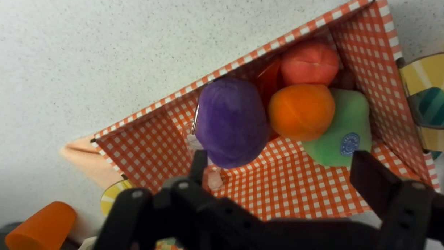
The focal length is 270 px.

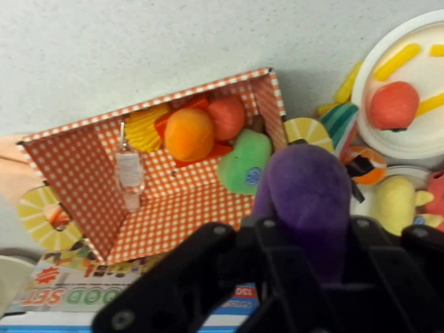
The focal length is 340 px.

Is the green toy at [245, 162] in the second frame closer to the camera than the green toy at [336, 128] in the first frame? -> No.
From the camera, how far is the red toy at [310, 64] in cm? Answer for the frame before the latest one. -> 22.4
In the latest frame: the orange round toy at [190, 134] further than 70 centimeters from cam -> No.
